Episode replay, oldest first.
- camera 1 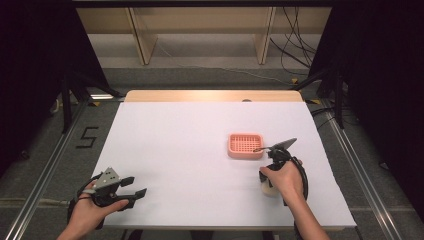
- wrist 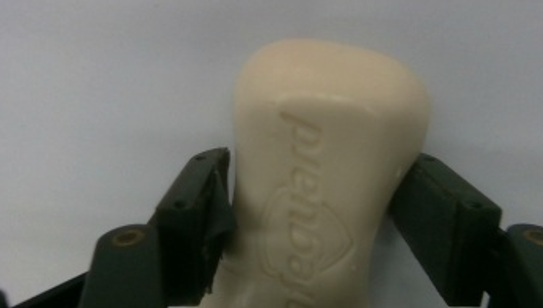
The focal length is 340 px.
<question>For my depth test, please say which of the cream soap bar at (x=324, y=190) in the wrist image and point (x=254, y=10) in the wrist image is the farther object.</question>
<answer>point (x=254, y=10) in the wrist image</answer>
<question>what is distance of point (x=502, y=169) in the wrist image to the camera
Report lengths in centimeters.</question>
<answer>11.0</answer>
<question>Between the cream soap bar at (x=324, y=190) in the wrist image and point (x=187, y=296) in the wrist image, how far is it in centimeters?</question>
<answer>3.7</answer>
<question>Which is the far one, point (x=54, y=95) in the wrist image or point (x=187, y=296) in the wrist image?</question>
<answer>point (x=54, y=95) in the wrist image</answer>
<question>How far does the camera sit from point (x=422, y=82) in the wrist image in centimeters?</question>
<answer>10.7</answer>
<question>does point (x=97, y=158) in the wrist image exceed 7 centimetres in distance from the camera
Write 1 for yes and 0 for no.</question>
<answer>1</answer>
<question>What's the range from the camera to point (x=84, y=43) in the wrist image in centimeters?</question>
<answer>12.5</answer>
